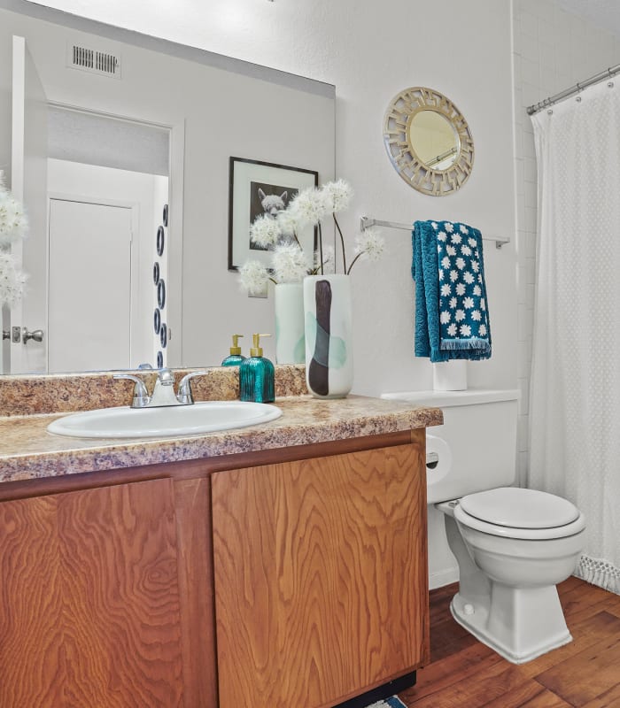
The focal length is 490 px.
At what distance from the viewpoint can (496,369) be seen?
83.7 inches

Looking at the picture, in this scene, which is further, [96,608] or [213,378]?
[213,378]

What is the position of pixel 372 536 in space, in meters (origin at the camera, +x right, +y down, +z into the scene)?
(0.14, 0.42, 1.12)

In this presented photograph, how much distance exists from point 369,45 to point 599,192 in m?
1.04

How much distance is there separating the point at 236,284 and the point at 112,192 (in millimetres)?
420

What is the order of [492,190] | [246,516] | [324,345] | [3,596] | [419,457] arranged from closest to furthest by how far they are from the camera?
[3,596]
[246,516]
[419,457]
[324,345]
[492,190]

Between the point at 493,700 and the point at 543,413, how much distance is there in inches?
45.5

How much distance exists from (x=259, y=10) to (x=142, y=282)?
3.23ft

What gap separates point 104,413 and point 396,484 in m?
0.70

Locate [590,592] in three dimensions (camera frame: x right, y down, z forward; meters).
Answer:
(1.06, 0.90, 1.85)

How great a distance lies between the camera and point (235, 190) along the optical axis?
1.51 metres

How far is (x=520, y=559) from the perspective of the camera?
140cm

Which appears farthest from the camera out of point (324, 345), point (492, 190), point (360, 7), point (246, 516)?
point (492, 190)

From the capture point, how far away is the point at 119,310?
4.35ft

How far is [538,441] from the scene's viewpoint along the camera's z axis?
212cm

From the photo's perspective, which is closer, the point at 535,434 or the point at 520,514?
the point at 520,514

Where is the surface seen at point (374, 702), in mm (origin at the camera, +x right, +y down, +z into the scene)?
(161, 873, 1232)

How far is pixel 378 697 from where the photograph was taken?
122 cm

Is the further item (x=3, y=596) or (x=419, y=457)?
(x=419, y=457)

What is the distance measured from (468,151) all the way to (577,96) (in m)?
0.47

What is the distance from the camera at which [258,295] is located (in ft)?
5.05

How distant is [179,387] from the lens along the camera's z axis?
4.19 ft

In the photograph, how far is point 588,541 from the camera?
1.94 meters
